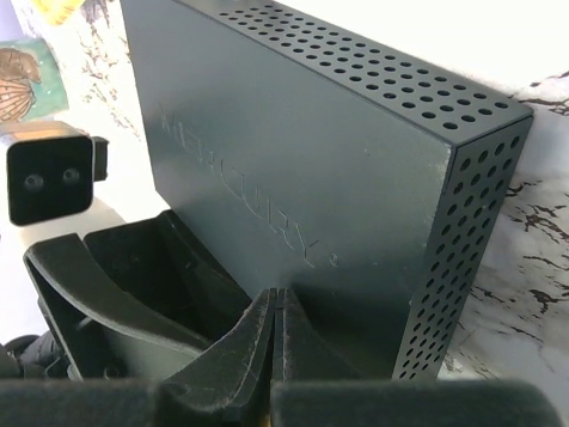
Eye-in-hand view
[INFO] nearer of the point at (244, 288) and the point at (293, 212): The point at (293, 212).
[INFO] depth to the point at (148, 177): 33.5 cm.
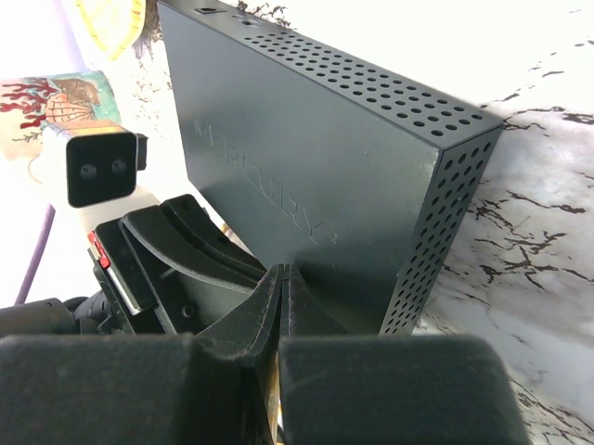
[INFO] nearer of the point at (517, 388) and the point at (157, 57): The point at (517, 388).
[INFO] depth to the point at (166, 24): 16.2 cm.
